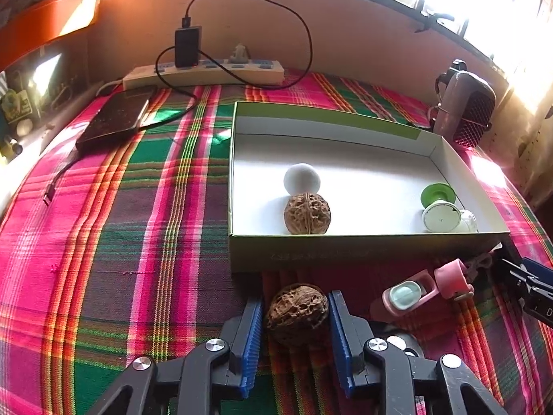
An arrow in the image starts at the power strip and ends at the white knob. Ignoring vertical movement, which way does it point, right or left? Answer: right
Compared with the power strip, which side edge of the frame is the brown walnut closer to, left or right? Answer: right
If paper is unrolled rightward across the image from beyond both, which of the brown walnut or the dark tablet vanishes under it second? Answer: the brown walnut
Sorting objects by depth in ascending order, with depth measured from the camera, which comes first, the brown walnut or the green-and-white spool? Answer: the brown walnut
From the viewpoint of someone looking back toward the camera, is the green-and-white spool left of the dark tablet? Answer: yes
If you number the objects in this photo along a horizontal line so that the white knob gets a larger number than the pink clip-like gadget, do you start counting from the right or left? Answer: right
